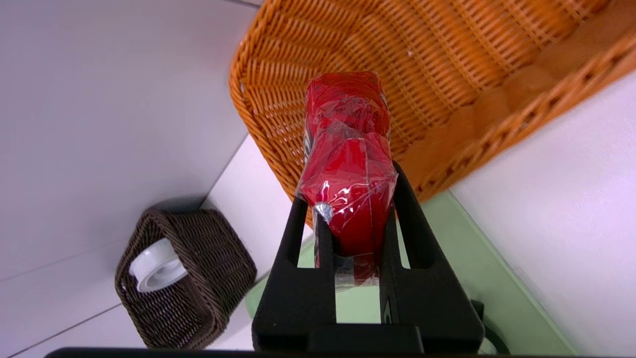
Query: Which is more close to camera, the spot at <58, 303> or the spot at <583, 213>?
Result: I'd say the spot at <583, 213>.
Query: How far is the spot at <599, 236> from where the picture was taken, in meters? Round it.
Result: I'd estimate 0.23 m.
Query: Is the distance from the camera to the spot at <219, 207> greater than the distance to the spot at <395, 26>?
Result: yes
